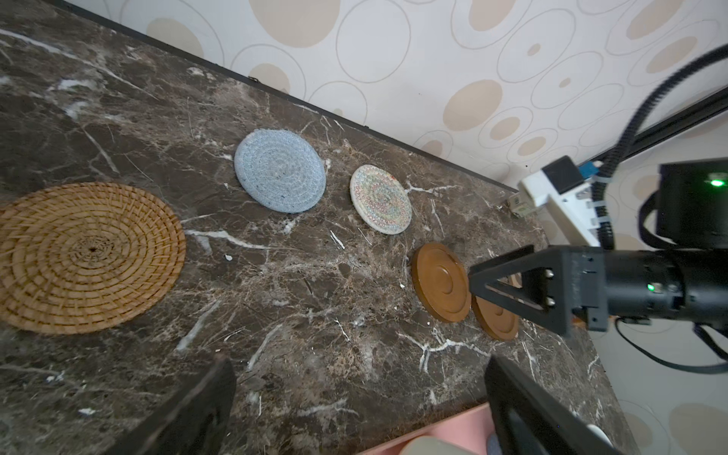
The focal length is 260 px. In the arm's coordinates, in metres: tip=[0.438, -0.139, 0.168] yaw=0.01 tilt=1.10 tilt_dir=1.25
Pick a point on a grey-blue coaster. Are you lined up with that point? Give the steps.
Grey-blue coaster: at (279, 166)
Spot straight below the gripper: (256, 385)
Error right in the image: about -0.017 m, after correcting for the viewing angle (in raw pixels, the point is right of the landing spot)
Error up in the image: about 0.204 m
Image right, in the arm's axes = (cos(yaw), sin(yaw)) = (cos(0.01), sin(0.01)) = (1.000, 0.010)
Image up, in the arm's axes = (-sin(yaw), cos(yaw)) = (-0.010, 1.000)
Move = error right * image right + error up * image up = -0.017 * (1.000, 0.010) + 0.204 * (-0.010, 1.000) = (-0.019, 0.204) m
New position = tip + move = (0.438, -0.139) + (-0.019, 0.204) = (0.419, 0.065) m
Length of the move = sqrt((-0.019)^2 + 0.204^2) = 0.205 m
Lined up (within 0.02 m)? 0.205 >= 0.02, so no
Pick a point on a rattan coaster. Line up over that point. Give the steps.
Rattan coaster: at (92, 240)
Spot straight below the gripper: (256, 385)
Error right in the image: about -0.133 m
Error up in the image: about 0.085 m
Image right, in the arm's axes = (cos(yaw), sin(yaw)) = (cos(0.01), sin(0.01)) = (1.000, 0.010)
Image up, in the arm's axes = (-sin(yaw), cos(yaw)) = (-0.010, 1.000)
Move = error right * image right + error up * image up = -0.133 * (1.000, 0.010) + 0.085 * (-0.010, 1.000) = (-0.134, 0.084) m
New position = tip + move = (0.438, -0.139) + (-0.134, 0.084) = (0.304, -0.055) m
Length of the move = sqrt((-0.134)^2 + 0.084^2) = 0.158 m
Already lined up (within 0.02 m)? 0.158 >= 0.02, so no
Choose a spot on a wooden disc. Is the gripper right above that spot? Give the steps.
Wooden disc: at (438, 270)
Spot straight below the gripper: (256, 385)
Error right in the image: about 0.228 m
Error up in the image: about 0.135 m
Image right, in the arm's axes = (cos(yaw), sin(yaw)) = (cos(0.01), sin(0.01)) = (1.000, 0.010)
Image up, in the arm's axes = (-sin(yaw), cos(yaw)) = (-0.010, 1.000)
Move = error right * image right + error up * image up = 0.228 * (1.000, 0.010) + 0.135 * (-0.010, 1.000) = (0.227, 0.137) m
New position = tip + move = (0.438, -0.139) + (0.227, 0.137) = (0.665, -0.002) m
Length of the move = sqrt(0.227^2 + 0.137^2) = 0.265 m
Lined up (within 0.02 m)? 0.265 >= 0.02, so no
